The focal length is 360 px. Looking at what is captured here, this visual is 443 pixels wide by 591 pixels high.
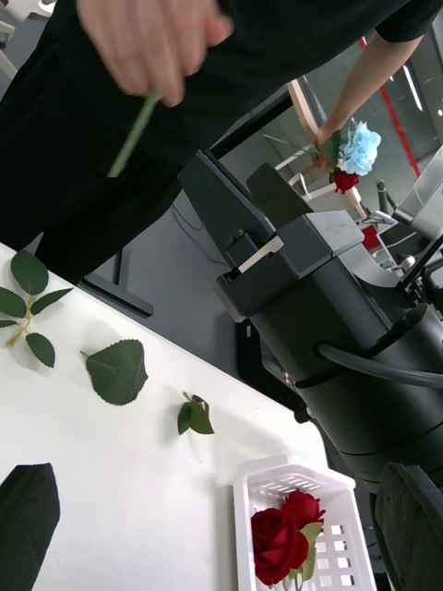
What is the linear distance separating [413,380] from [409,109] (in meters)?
7.18

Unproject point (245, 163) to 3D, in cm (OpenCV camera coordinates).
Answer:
(32.9, -164.4, 450.6)

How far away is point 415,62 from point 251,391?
6.79 meters

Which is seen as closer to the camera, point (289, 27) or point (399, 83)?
point (289, 27)

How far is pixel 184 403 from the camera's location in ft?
1.95

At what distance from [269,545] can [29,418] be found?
38.3 centimetres

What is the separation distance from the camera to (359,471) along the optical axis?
0.582ft

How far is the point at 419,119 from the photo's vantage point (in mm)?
5930

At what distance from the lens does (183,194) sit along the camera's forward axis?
2756mm

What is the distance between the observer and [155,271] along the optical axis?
2050 mm

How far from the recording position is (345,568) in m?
0.64

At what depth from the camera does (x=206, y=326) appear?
7.338ft

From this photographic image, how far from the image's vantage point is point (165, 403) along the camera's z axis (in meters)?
0.56

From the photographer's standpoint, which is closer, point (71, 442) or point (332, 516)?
point (71, 442)

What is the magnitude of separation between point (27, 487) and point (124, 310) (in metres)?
1.64

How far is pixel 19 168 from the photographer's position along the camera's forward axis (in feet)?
2.03

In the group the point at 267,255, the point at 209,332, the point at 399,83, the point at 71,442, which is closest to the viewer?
the point at 267,255

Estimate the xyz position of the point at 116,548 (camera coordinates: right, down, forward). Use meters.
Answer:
(-0.114, 0.281, 0.399)

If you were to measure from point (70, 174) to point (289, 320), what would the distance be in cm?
58.5

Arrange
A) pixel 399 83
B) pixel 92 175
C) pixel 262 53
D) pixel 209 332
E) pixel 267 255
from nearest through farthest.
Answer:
1. pixel 267 255
2. pixel 262 53
3. pixel 92 175
4. pixel 209 332
5. pixel 399 83

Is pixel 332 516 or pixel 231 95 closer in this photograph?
pixel 231 95

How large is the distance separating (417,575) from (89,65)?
0.61m

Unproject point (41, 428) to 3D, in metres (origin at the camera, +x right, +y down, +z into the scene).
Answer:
(-0.193, 0.143, 0.388)
